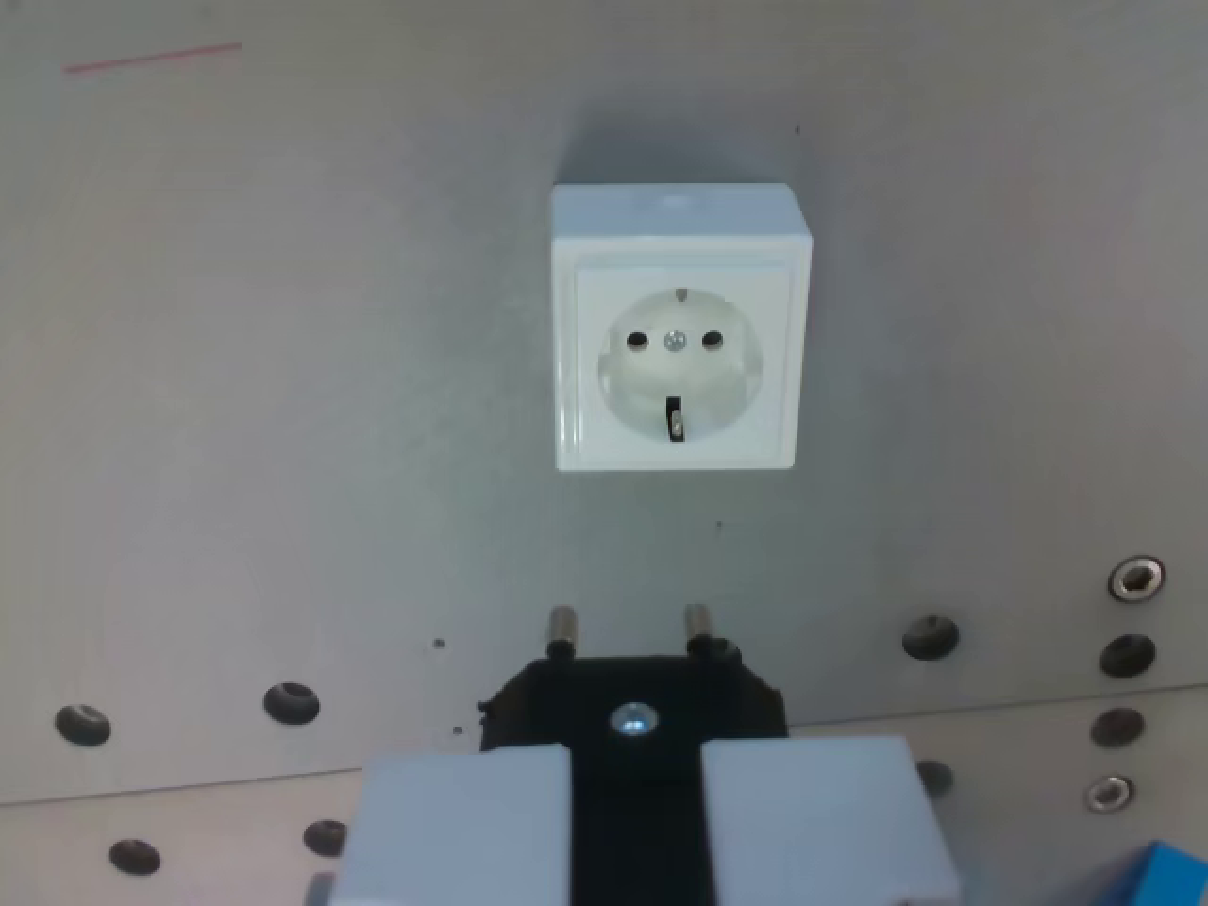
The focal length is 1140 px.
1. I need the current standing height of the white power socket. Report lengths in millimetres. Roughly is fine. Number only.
51
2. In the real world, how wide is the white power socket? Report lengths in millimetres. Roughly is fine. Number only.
59
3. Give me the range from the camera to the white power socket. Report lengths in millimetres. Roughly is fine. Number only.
282
